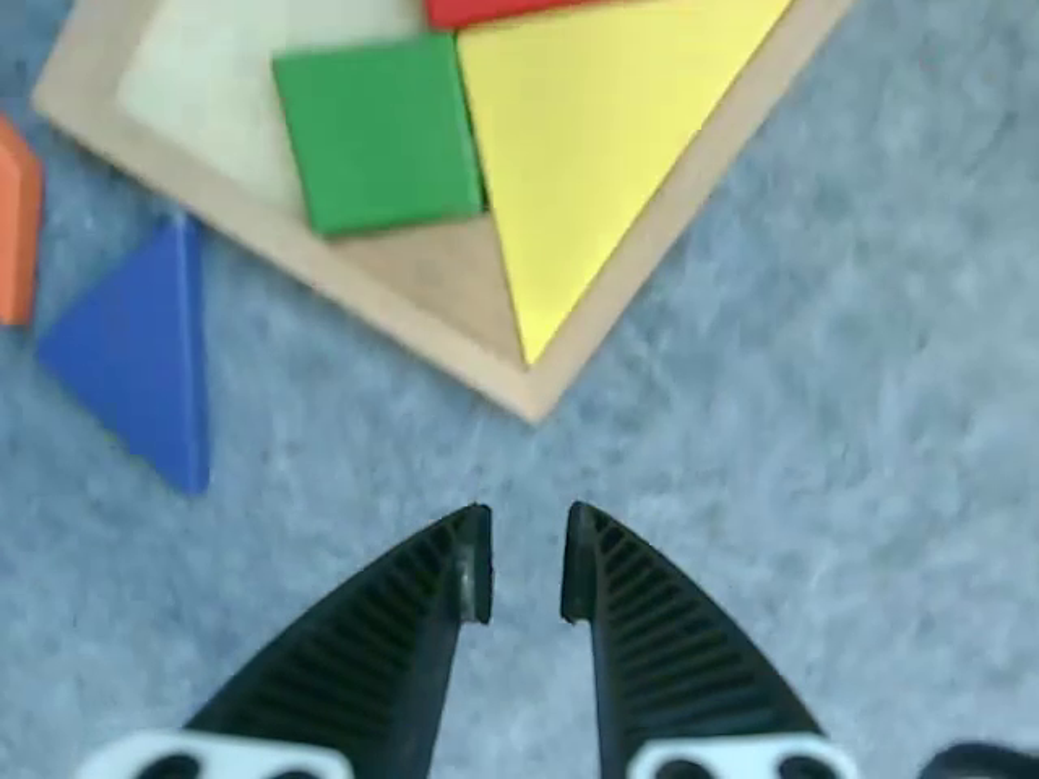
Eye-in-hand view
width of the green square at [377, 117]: 35 mm
